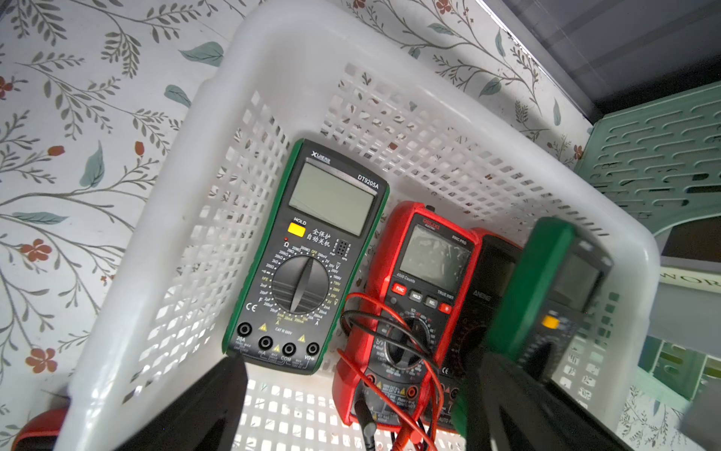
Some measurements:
Work out how far left or right the white basket at (311,77) is from the claw.
a. 3 cm to the right
b. 3 cm to the left
b
Quick sanity check: is the red-cased black-faced multimeter at (426,251) closer than 6 cm to the end effector tips?
a. Yes
b. No
b
After a 7 cm push forward along its pointing axis, is the end effector still shy of the white basket at (311,77)?
a. No
b. Yes
b
Figure out if the end effector must move up or down in its own image frame to point at the white basket at (311,77).
a. down
b. up
b
